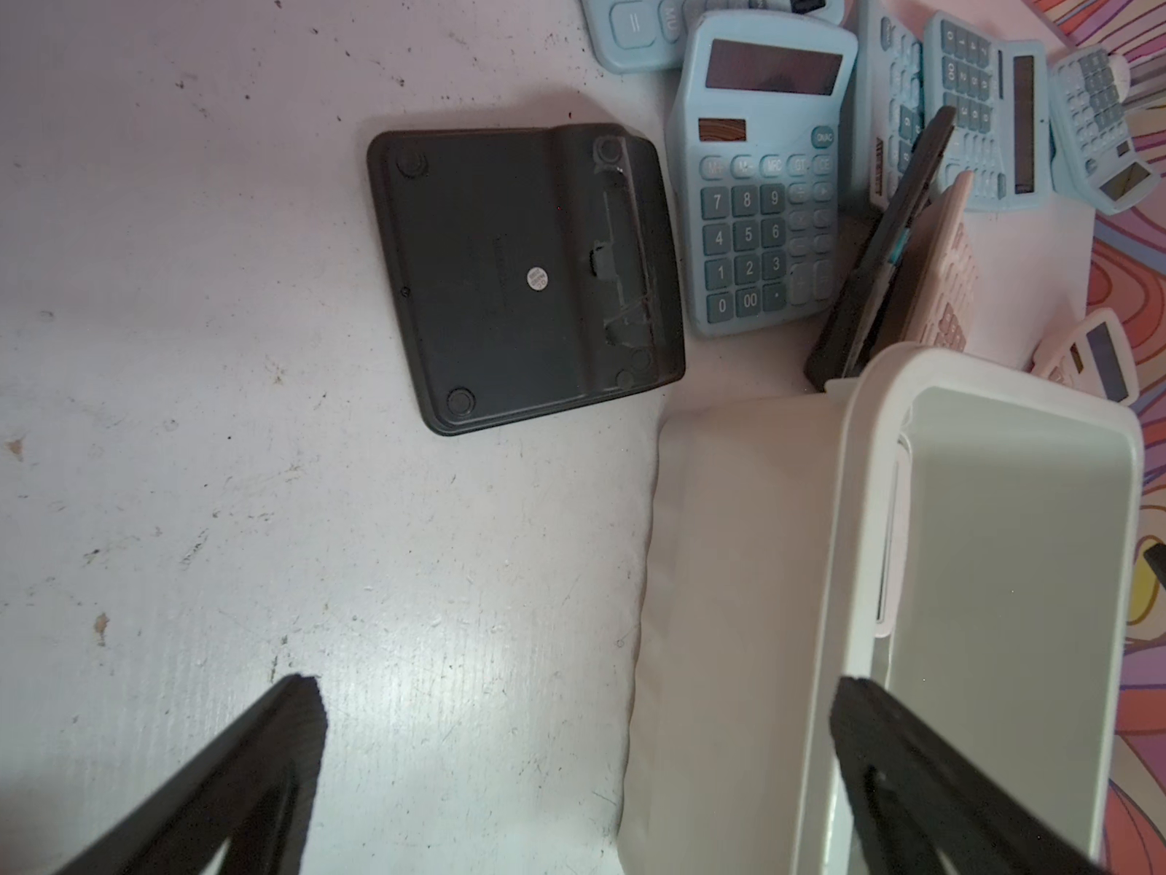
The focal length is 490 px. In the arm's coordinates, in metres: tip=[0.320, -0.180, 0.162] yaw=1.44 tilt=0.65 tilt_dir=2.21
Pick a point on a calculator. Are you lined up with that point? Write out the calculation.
Calculator: at (768, 65)
Spot straight below the gripper: (448, 536)
Gap right in the image ≈ 0.156 m
Gap up in the image ≈ 0.221 m
Image right, in the arm's axes = (cos(yaw), sin(yaw)) = (cos(1.44), sin(1.44)) = (0.130, 0.991)
Image up, in the arm's axes = (-sin(yaw), cos(yaw)) = (-0.991, 0.130)
Move = gap right × image right + gap up × image up = 0.156 × (0.130, 0.991) + 0.221 × (-0.991, 0.130) = (-0.199, 0.183) m
Goal = tip + move = (0.320, -0.180) + (-0.199, 0.183) = (0.121, 0.003) m
Distance to move = √((-0.199)² + 0.183²) = 0.270 m
Lined up (within 0.02 m)? 0.270 ≥ 0.02, so no
